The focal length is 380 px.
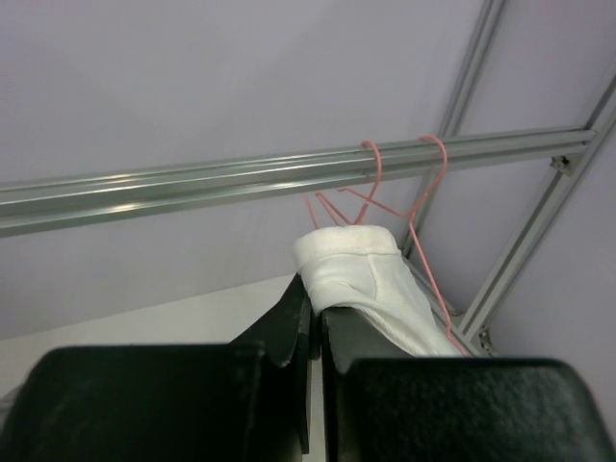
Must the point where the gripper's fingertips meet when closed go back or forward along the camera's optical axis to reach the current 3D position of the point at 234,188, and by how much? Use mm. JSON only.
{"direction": "forward", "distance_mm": 185}

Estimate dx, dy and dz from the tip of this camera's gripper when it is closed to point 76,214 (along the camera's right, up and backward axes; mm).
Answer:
(-182, 32, -135)

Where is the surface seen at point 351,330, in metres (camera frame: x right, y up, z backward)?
(0.009, -0.023, -0.088)

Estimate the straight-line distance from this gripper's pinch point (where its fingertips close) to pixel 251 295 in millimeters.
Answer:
754

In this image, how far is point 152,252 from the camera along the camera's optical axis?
2.395 feet

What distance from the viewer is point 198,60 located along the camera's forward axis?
0.552 m

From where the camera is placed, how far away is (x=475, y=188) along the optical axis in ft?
2.708

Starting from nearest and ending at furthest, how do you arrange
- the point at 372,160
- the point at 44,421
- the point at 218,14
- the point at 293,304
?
the point at 44,421 → the point at 293,304 → the point at 372,160 → the point at 218,14

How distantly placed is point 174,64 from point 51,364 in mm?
593

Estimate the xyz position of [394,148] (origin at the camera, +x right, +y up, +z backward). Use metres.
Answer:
(0.087, 0.089, -0.402)

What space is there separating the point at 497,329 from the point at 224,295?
0.614 m

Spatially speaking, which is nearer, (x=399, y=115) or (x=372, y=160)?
(x=372, y=160)

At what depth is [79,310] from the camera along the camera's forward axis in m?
0.743

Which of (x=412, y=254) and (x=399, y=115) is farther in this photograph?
(x=412, y=254)

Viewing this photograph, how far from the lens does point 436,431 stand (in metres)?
0.030

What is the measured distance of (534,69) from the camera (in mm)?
663

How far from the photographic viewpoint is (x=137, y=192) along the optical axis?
0.969 ft

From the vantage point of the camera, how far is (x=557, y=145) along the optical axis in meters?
0.501

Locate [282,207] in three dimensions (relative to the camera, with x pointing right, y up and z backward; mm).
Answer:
(-65, 51, -800)

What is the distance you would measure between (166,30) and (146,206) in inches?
13.20

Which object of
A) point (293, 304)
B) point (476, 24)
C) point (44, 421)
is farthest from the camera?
point (476, 24)

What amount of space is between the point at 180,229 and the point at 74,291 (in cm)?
23.1

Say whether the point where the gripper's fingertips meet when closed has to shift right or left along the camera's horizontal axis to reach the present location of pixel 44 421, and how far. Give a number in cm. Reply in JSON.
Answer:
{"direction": "left", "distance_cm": 2.3}

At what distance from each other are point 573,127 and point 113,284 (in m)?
0.830

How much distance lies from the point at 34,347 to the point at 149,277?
241mm

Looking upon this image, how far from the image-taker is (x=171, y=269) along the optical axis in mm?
776
